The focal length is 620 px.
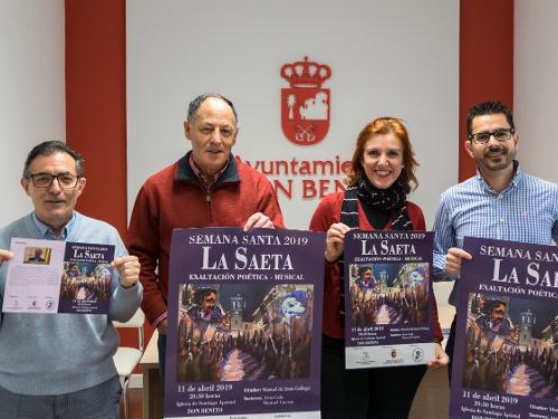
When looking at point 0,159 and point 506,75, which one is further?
point 506,75

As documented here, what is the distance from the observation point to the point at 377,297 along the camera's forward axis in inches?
74.4

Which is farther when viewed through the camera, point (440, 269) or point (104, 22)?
point (104, 22)

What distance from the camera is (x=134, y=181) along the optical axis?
4.40 m

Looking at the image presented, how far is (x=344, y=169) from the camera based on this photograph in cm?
440

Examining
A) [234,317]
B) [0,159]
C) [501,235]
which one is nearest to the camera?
[234,317]

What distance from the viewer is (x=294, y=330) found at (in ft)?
5.73

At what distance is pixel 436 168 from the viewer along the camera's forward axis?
4386mm

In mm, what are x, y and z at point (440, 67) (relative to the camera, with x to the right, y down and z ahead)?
(1135, -997, 4336)

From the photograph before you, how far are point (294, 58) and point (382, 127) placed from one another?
7.40 ft

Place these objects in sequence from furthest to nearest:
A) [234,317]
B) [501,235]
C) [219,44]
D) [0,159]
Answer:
[219,44] > [0,159] > [501,235] > [234,317]

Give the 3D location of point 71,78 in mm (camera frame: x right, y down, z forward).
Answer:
(-1439, -909, 4400)

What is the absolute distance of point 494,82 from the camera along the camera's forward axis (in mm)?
4446

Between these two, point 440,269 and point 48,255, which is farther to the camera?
point 440,269

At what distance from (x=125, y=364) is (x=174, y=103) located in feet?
5.93

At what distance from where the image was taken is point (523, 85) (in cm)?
426

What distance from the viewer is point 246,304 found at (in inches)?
67.8

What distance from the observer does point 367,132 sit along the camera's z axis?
2.27m

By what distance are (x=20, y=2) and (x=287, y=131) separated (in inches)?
71.6

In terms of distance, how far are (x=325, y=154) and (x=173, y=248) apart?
2799mm

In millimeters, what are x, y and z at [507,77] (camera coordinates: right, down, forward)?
(1653, -954, 4442)

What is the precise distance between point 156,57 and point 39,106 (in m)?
0.85

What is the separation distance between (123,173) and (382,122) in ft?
8.67
